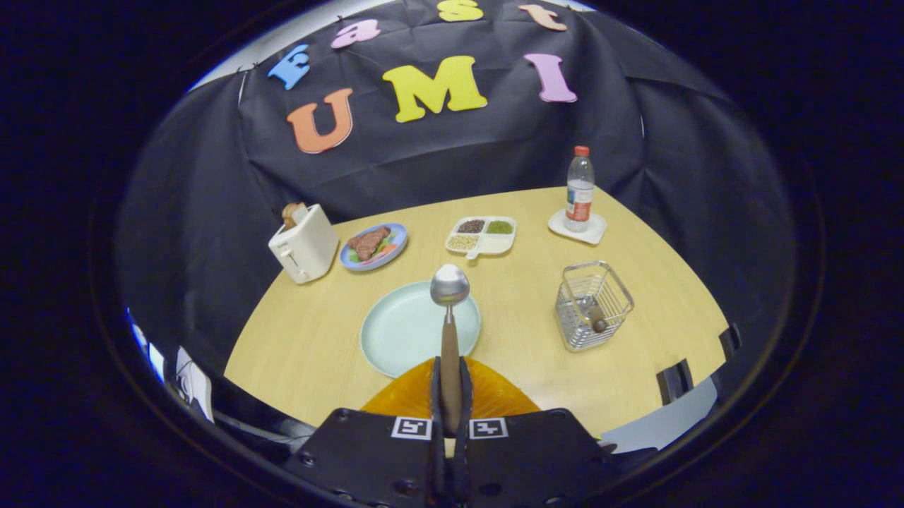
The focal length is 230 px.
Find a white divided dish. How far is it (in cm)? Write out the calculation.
Pixel: (494, 244)
Endpoints: (447, 237), (514, 237)
Apparent size = 514 - 447 = 67 px
True size ≈ 16.4 cm
Depth = focal length * true size / apparent size = 230 * 16.4 / 67 = 56.3 cm
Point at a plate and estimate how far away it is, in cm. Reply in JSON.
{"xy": [403, 322], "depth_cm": 37.9}
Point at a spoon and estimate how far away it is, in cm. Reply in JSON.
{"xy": [450, 286], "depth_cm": 19.9}
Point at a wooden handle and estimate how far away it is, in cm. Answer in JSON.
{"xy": [450, 375], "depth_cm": 11.5}
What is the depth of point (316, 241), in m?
0.52
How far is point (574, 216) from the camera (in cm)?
47.8
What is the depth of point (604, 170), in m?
0.80
